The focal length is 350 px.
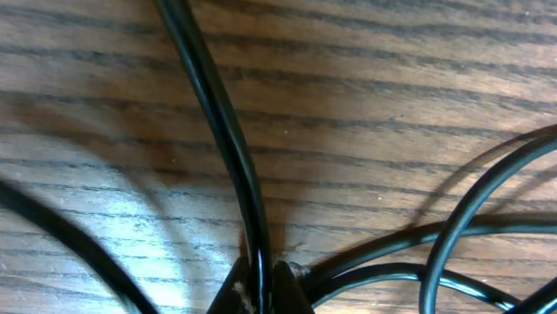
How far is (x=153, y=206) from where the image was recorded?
8.4 cm

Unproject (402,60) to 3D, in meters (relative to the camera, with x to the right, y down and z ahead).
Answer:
(0.026, -0.020, 0.074)

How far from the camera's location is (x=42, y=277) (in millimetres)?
91

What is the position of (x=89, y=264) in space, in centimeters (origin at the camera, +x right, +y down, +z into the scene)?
(-4.9, 2.8, 9.0)

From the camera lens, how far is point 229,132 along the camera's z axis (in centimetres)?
7.4

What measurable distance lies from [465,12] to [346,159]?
1.53 inches

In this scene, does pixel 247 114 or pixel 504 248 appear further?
pixel 504 248

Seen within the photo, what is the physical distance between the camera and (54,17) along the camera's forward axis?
0.060 meters

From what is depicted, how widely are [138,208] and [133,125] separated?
0.022 m

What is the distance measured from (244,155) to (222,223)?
0.022m

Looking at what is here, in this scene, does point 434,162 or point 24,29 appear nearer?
point 24,29

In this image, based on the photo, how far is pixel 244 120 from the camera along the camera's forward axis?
7.6cm

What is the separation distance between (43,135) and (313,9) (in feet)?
0.197

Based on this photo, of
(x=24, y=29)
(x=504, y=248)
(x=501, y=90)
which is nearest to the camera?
(x=24, y=29)

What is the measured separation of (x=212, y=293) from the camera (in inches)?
4.07

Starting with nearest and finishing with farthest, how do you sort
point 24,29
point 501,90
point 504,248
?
point 24,29 < point 501,90 < point 504,248

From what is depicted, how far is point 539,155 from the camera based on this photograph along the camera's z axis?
0.304 ft

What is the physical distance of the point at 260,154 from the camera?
8.1 centimetres

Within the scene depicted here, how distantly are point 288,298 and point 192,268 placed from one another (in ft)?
0.123

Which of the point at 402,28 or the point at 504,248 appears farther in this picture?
the point at 504,248

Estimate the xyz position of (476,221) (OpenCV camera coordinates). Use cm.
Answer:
(5.7, 1.9, 10.4)

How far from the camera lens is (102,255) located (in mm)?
89
